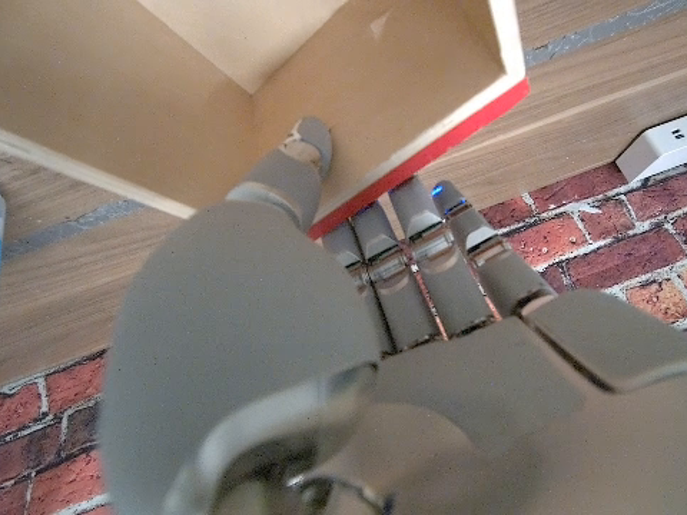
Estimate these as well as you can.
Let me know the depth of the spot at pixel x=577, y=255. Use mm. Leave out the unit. 456
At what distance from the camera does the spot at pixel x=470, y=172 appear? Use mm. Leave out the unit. 399
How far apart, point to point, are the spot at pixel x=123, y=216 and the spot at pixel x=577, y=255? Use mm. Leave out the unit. 578
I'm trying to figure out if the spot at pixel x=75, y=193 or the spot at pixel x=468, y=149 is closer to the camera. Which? spot at pixel x=75, y=193
